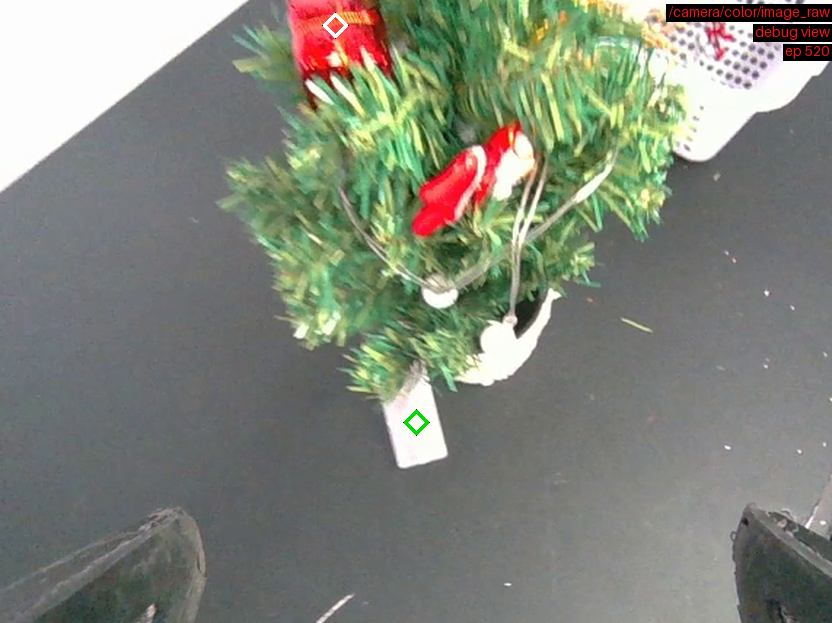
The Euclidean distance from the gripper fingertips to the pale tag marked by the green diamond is 11.5 inches.
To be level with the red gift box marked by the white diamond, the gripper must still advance 6.4 inches.
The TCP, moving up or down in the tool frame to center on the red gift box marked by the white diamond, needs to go 3.4 inches up.
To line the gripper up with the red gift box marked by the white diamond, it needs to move 2.0 inches left.
